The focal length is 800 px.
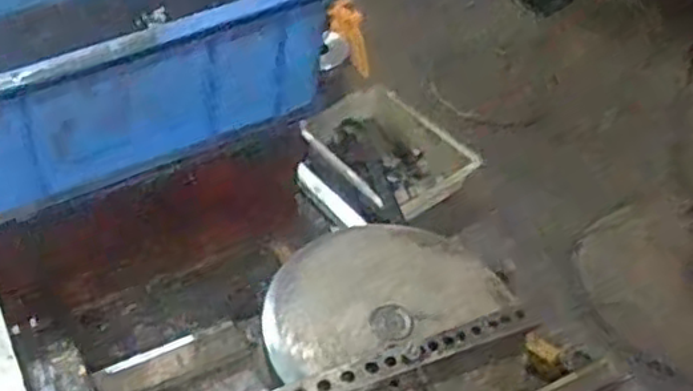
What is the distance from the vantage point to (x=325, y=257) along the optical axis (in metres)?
0.64

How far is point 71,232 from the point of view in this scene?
0.76m

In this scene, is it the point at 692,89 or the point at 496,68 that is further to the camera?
the point at 496,68

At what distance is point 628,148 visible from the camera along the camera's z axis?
1837 millimetres

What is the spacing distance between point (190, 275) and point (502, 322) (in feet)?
1.07

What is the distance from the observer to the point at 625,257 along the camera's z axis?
72.52 inches

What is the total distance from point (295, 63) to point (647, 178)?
1.31 metres

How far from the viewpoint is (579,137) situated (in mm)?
1895

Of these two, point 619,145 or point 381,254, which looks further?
point 619,145

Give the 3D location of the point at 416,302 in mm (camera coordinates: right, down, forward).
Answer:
(53, 84, 640)

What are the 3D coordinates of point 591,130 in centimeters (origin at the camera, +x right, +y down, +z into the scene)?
(52.8, -14.0, 187.1)

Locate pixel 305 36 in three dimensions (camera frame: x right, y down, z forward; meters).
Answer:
(-0.037, -0.136, 0.693)

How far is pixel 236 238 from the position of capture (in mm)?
810

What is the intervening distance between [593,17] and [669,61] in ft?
0.62

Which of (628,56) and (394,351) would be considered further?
(628,56)

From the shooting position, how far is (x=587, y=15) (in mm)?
1830

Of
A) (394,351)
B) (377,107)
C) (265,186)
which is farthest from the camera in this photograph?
(377,107)

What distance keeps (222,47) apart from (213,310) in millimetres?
280

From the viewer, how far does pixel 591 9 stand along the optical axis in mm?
1821

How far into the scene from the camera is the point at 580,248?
185.9 cm

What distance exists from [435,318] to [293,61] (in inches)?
9.90

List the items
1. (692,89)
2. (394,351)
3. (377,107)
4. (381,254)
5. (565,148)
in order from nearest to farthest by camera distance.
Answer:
(394,351) < (381,254) < (377,107) < (692,89) < (565,148)

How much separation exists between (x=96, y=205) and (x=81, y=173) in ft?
0.42
